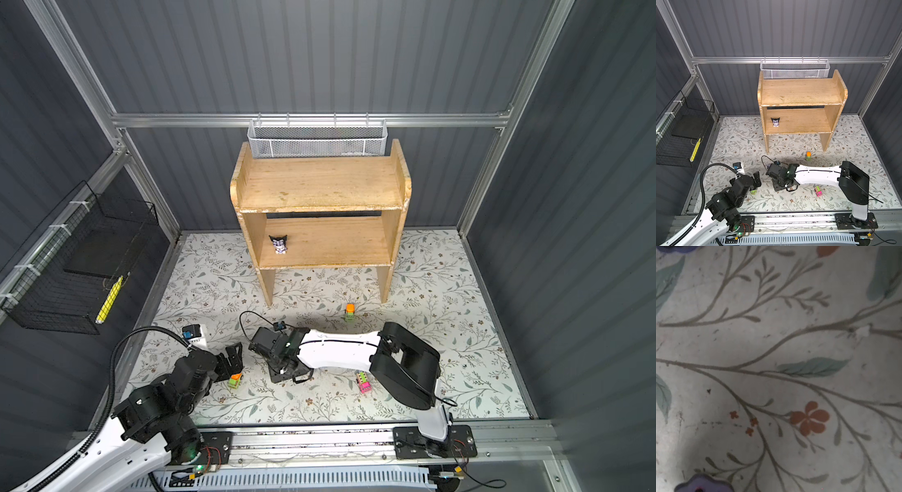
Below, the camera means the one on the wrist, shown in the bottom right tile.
The distance from the camera to pixel column 845, row 424 is 0.117 m.
The range from the camera to the tabletop at column 737, row 337 is 0.106 m.
Measured from the camera, pixel column 837, row 407 is 0.116 m away.
Pixel column 741, row 426 lies at roughly 0.109 m from the camera.
From the viewpoint of this photo, pixel column 790, row 360 is 0.111 m away.
